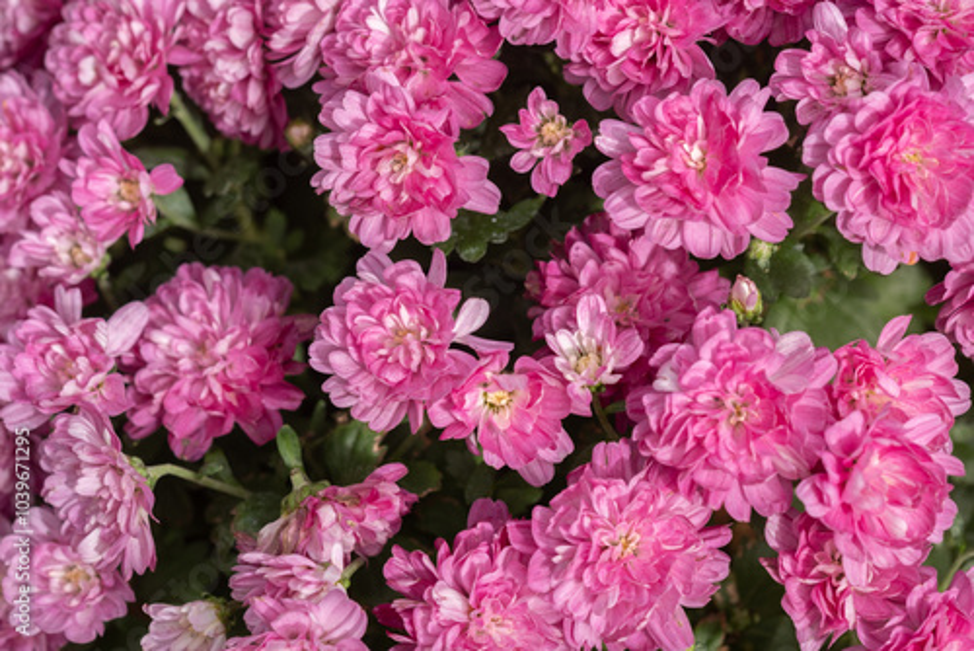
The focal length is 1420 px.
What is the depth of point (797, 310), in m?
0.406
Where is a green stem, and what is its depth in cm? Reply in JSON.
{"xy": [193, 480], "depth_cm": 38.4}
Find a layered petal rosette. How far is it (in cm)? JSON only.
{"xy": [737, 412], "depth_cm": 32.2}
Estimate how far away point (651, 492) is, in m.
0.325
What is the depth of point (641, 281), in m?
0.357
